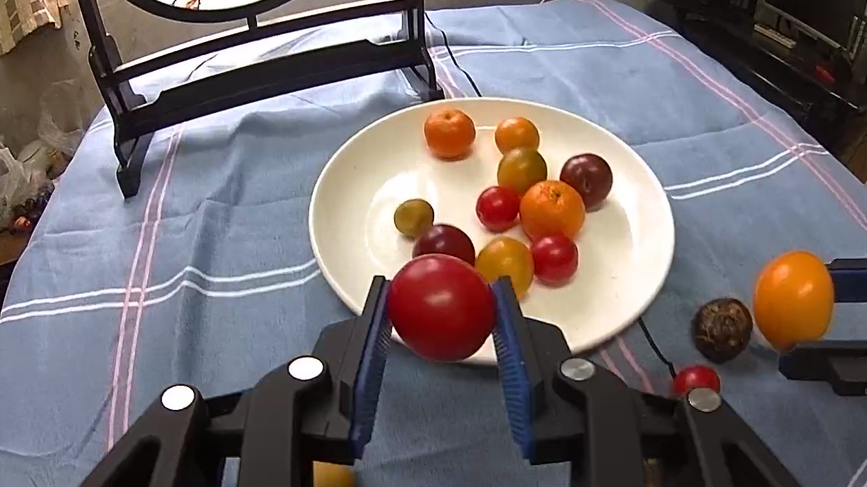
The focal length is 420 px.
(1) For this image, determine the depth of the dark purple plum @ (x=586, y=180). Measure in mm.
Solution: 294 mm
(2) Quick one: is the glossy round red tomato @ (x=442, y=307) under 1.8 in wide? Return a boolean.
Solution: true
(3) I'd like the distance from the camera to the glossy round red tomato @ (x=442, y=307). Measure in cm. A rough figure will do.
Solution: 10 cm
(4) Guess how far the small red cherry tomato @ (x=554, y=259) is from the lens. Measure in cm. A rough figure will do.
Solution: 25 cm
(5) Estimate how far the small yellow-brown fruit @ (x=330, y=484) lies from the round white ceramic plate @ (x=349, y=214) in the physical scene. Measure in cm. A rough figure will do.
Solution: 19 cm
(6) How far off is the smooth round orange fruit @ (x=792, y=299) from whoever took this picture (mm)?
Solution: 102 mm
